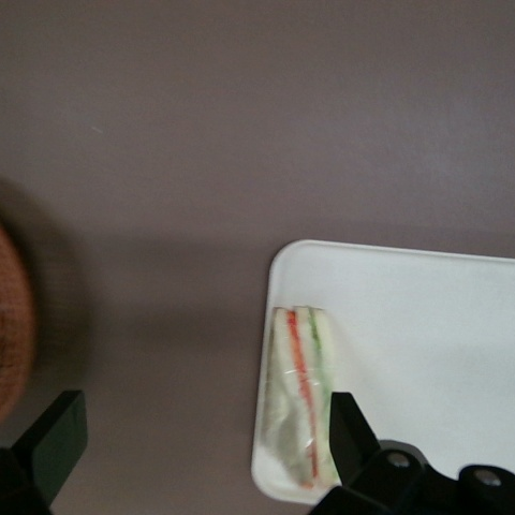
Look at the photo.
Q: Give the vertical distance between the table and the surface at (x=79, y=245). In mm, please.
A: Measured up from the table, the surface at (x=79, y=245) is at 0 millimeters.
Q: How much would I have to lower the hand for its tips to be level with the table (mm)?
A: To bring its tips level with the table, the hand must descend 238 millimeters.
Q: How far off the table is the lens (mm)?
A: The lens's height over the table is 388 millimeters.
